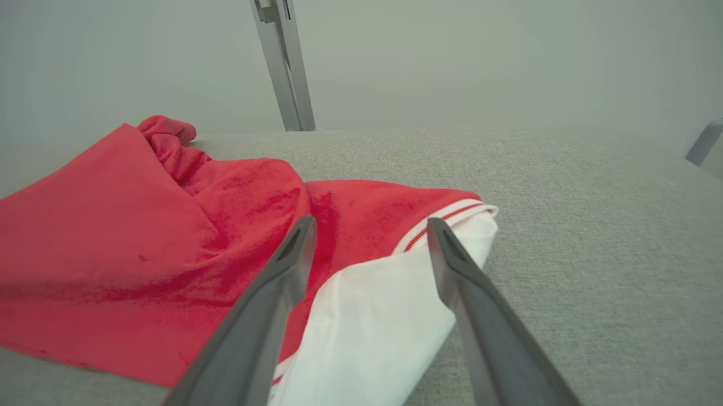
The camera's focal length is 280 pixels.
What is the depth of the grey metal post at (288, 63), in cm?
60.7
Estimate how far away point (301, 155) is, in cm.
30.1
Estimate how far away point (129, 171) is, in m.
0.210
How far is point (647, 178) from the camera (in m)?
0.242
